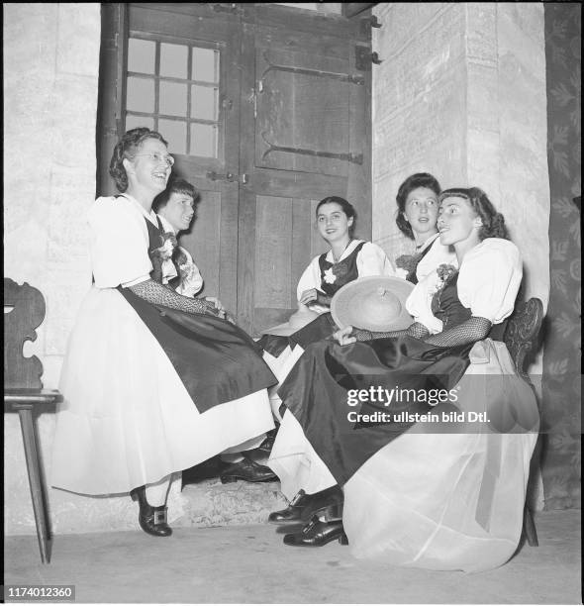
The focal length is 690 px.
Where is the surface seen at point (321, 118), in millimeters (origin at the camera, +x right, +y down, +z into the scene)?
(214, -1353, 5035)

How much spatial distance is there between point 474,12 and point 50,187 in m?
2.79

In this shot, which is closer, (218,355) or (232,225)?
(218,355)

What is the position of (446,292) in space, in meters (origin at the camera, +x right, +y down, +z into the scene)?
(0.75, -0.05, 3.32)

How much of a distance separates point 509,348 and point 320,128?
243 cm

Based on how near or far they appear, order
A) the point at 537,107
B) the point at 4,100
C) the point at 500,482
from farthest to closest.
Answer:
the point at 537,107 → the point at 4,100 → the point at 500,482

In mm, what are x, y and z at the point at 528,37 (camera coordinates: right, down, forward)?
(1511, -1702, 4398)

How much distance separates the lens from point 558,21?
4492 mm

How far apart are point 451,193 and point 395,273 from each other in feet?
3.85

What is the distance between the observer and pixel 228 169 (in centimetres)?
475

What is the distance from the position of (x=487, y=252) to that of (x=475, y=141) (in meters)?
1.38

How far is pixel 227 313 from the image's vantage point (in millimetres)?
4078

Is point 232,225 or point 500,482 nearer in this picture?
point 500,482

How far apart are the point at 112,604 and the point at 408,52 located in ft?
13.2

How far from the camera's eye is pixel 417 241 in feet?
14.5

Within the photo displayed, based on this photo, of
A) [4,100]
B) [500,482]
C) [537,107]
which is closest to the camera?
[500,482]

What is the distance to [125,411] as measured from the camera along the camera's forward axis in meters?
3.30

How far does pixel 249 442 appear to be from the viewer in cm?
361

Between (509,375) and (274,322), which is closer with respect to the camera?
(509,375)

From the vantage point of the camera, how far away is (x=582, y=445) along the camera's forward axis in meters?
4.33

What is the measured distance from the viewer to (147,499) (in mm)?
3453

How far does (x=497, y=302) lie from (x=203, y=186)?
236 cm

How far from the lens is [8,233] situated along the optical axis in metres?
3.53
